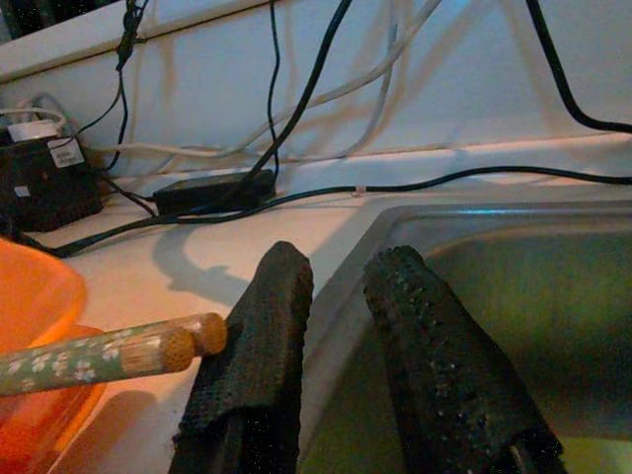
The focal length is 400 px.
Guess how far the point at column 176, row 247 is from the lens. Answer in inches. 14.1 inches.
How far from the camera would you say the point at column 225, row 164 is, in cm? 46.4 centimeters.
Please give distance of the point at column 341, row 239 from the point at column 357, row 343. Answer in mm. 125 millimeters.
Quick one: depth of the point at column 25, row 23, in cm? 56.9 centimeters.
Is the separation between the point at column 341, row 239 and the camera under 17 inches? Yes.
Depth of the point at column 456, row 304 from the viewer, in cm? 7.5 centimeters.
